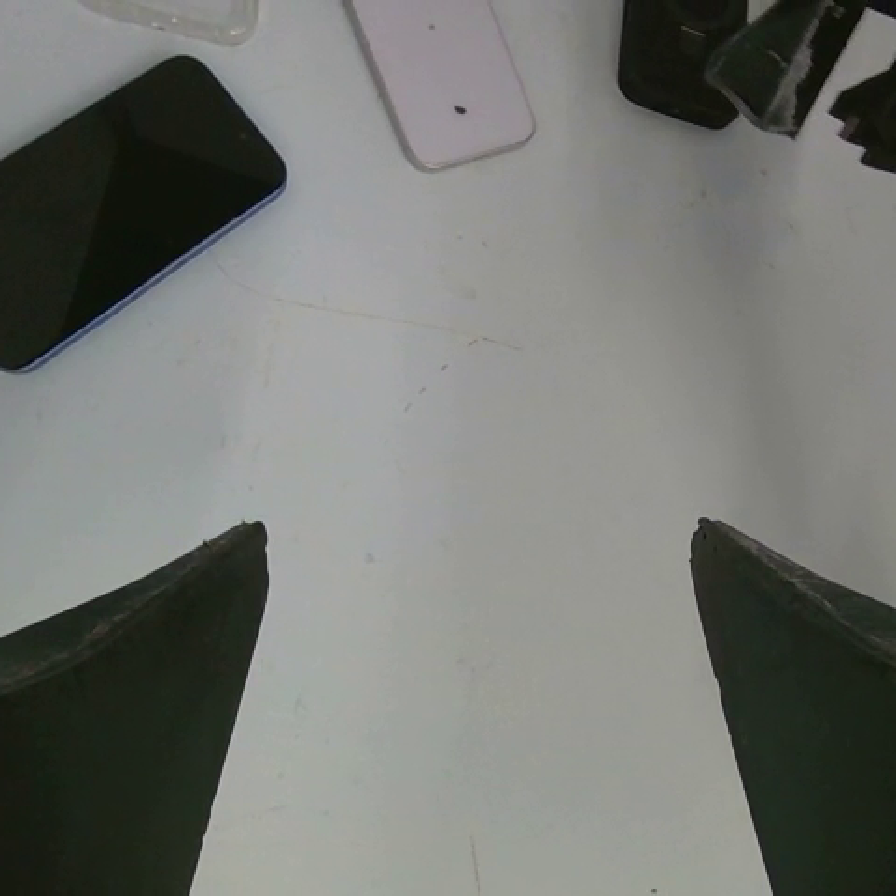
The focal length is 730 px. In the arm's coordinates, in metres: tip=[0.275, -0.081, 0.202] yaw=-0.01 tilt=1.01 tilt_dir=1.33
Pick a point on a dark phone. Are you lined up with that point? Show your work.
Dark phone: at (671, 36)
Spot straight below the gripper: (334, 522)
Error right in the image ~ 0.176 m
Error up in the image ~ 0.261 m
Image right, in the arm's axes = (cos(yaw), sin(yaw)) = (cos(-0.01), sin(-0.01)) = (1.000, -0.010)
Image up, in the arm's axes = (-sin(yaw), cos(yaw)) = (0.010, 1.000)
Move = error right * image right + error up * image up = 0.176 * (1.000, -0.010) + 0.261 * (0.010, 1.000) = (0.179, 0.259) m
Goal = tip + move = (0.275, -0.081) + (0.179, 0.259) = (0.454, 0.178) m
Distance to move = sqrt(0.179**2 + 0.259**2) = 0.315 m
Lined up (within 0.02 m)? 0.315 >= 0.02, so no
